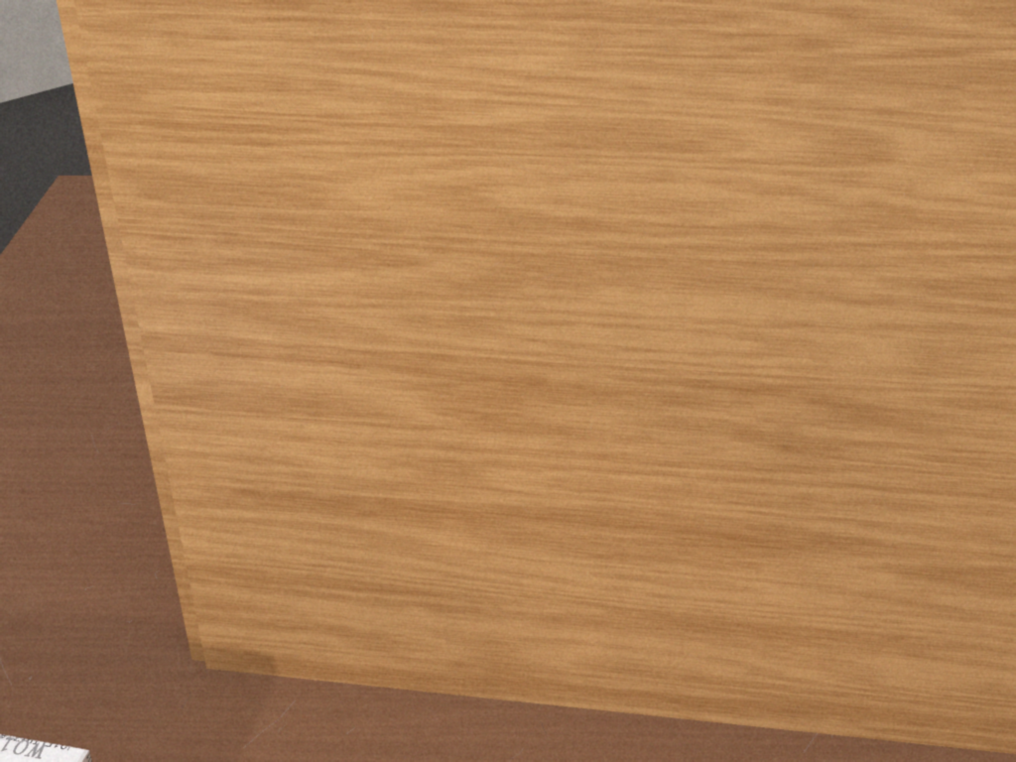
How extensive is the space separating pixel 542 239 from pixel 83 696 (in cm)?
25.2

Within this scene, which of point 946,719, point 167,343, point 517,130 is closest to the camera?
point 517,130

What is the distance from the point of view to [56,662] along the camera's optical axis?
493mm

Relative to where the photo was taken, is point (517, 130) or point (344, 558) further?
point (344, 558)

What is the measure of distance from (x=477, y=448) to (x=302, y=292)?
0.074 meters

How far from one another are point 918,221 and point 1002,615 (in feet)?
0.475

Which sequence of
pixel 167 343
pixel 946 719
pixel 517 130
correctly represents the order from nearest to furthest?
1. pixel 517 130
2. pixel 167 343
3. pixel 946 719

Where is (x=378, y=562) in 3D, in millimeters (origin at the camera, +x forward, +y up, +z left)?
(446, -62, 44)

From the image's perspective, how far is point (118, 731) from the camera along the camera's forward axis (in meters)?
0.464

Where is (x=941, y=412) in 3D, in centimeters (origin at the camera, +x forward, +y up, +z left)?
(38.0, -0.9, -12.6)

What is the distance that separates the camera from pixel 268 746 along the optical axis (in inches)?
18.01

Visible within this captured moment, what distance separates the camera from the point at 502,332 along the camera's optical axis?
387 millimetres

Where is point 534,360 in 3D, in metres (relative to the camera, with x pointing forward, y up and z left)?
(0.391, 0.006, -0.008)

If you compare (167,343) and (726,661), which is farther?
(726,661)

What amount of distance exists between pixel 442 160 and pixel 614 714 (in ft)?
0.713

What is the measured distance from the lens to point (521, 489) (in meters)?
0.419

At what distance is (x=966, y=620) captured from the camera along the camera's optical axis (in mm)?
421

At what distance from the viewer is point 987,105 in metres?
0.328

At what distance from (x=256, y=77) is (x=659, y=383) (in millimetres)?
144

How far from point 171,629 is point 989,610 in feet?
0.980

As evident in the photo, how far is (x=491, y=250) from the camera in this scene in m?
0.373

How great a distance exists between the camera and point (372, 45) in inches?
13.55

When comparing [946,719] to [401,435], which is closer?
[401,435]
